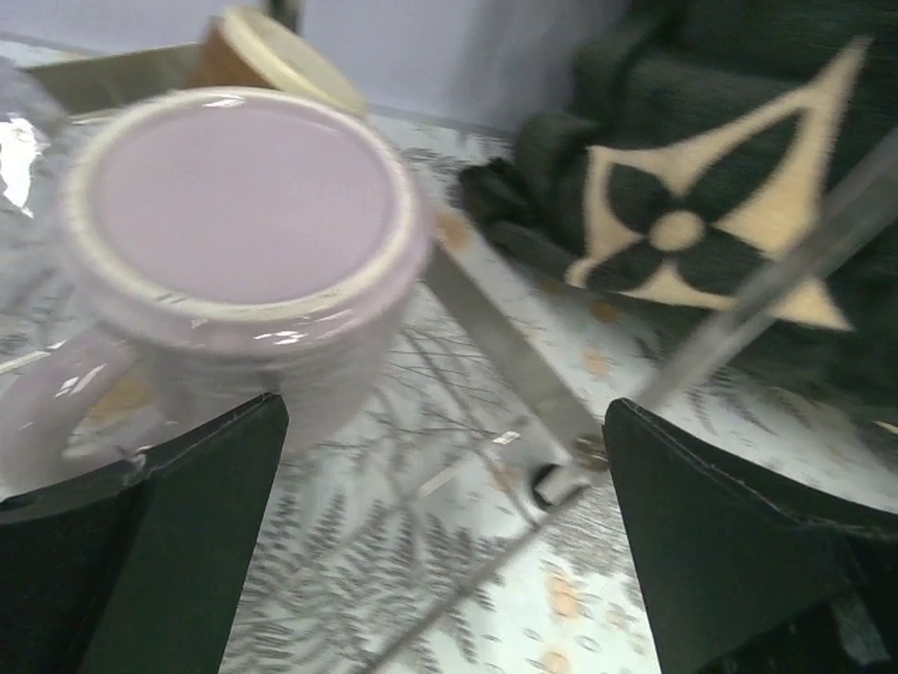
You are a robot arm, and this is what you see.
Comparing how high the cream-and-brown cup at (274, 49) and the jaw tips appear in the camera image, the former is higher.
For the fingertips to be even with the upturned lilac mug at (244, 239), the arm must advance 2.9 cm.
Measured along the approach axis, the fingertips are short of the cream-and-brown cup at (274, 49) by 12.0 cm.
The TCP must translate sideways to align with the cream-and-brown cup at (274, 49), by 5.9 cm left.
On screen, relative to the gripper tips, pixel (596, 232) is higher.
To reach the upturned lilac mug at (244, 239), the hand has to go left.
